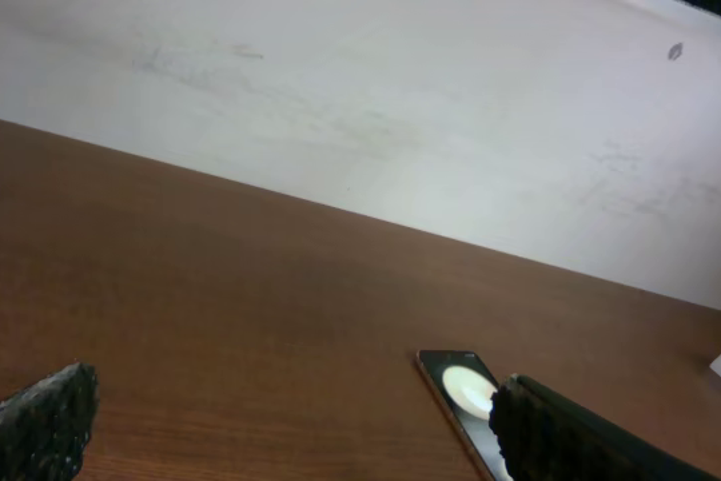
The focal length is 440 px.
Q: Along the approach direction, how far must the gripper still advance to reach the phone near column 461, row 381?
A: 11.1 centimetres B: 22.2 centimetres
A: B
Q: To center the gripper on the phone near column 461, row 381, go left or right?
A: left B: right
A: B
